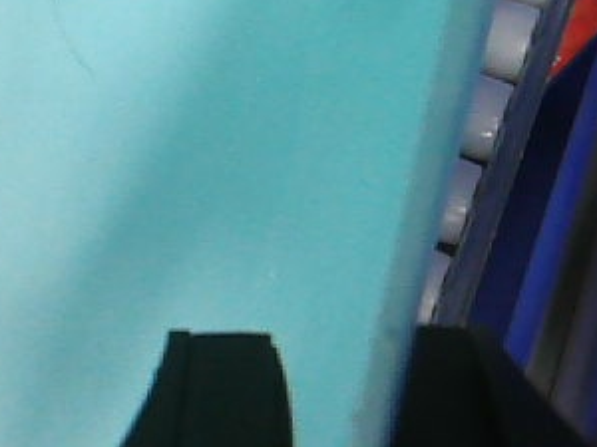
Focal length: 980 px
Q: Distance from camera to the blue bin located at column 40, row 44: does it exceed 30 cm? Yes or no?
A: no
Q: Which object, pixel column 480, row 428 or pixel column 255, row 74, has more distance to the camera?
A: pixel column 255, row 74
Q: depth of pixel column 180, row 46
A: 21.6 cm
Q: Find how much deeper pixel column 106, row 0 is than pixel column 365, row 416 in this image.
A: 11.2 cm
